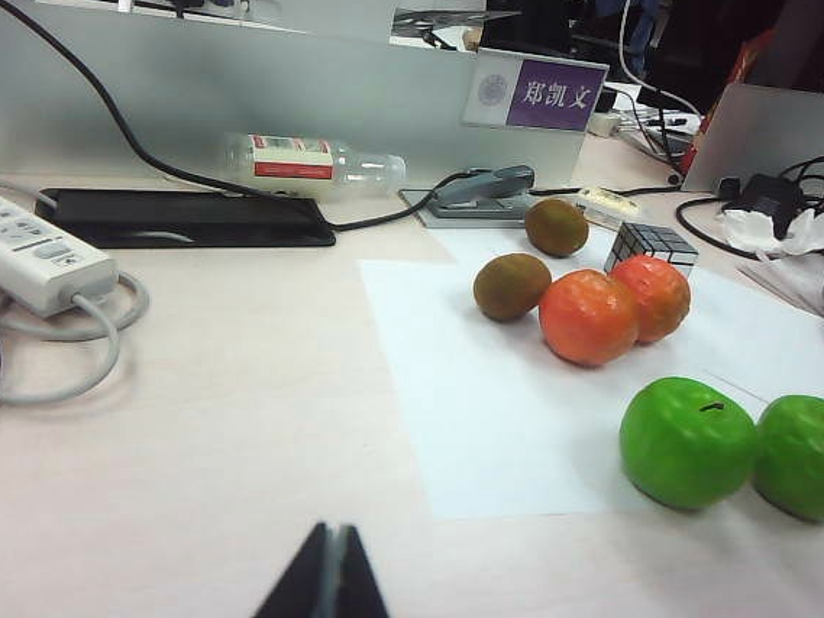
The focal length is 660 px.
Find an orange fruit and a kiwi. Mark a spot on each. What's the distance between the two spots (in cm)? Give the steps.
Orange fruit: pixel (587, 310), depth ≈ 50.6 cm
Kiwi: pixel (510, 285), depth ≈ 55.1 cm
Gap across the image ≈ 5.4 cm
Depth gap = 55.1 - 50.6 = 4.5 cm
Total distance = √(gap across the image² + depth gap²) = √(5.4² + 4.5²) = 7.0 cm
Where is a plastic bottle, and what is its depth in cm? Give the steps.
Pixel: (314, 168)
Edge pixels: (226, 153), (402, 183)
Size in the image = √((402 - 226)² + (183 - 153)²) = 179 px
Real size ≈ 20.0 cm
Distance = focal length × real size / size in the image = 660 × 20.0 / 179 = 73.7 cm
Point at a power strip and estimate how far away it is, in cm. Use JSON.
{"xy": [41, 264], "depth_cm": 45.3}
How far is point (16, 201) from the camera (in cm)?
60.0
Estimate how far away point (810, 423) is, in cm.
42.6
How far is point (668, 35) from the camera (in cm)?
106.4
